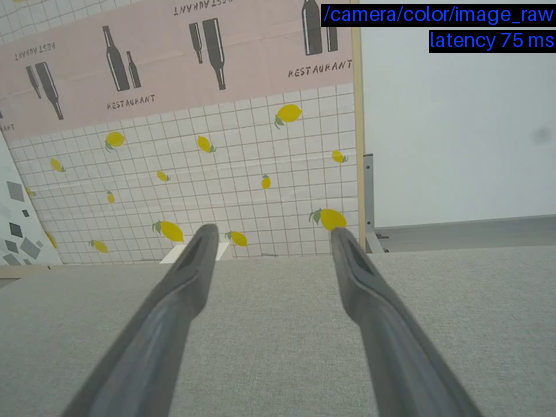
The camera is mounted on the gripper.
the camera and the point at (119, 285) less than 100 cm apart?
Yes
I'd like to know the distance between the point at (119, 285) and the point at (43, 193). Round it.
92 cm
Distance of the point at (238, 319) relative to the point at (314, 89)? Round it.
68 cm
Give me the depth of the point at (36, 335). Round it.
35 cm
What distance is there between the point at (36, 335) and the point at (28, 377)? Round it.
8 cm
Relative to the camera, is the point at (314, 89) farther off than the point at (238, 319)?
Yes
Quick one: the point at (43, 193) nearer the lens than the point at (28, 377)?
No
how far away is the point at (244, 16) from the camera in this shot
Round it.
76 cm
